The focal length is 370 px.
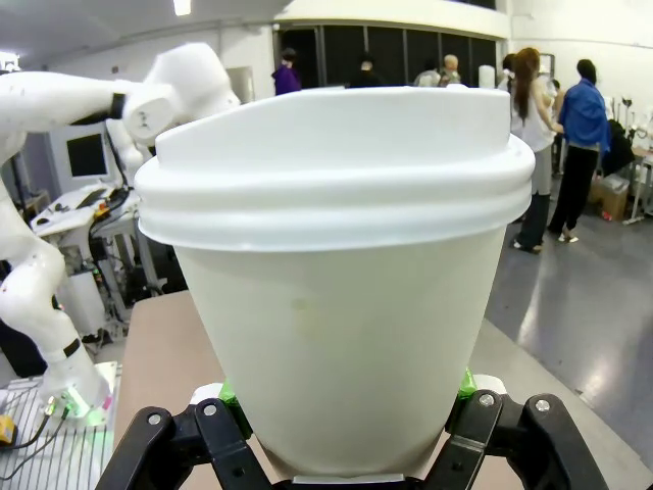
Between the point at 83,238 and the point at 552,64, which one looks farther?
the point at 552,64

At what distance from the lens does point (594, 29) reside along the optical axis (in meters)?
3.641

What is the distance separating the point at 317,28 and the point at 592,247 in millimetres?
5239

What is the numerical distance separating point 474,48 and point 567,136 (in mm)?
4481

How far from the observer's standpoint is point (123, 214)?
2033mm

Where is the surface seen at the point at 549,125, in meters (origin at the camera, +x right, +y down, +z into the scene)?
(1.639, -0.943, 2.273)

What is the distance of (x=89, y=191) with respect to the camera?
8.266ft

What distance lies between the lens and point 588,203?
3.748 metres

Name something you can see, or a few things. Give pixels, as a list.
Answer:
- white cup (338, 306)

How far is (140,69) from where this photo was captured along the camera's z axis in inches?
196.83

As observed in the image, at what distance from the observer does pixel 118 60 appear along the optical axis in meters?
4.793

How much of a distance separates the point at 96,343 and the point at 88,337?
0.076m

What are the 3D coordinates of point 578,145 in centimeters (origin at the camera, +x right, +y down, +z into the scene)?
(220.0, -94.3, 262.8)

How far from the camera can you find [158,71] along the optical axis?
0.453 m

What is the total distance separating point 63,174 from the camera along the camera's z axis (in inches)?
195.54

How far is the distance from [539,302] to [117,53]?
21.403 ft

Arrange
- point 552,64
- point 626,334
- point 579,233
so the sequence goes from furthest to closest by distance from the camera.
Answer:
point 552,64, point 579,233, point 626,334

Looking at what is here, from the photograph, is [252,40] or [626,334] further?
[252,40]
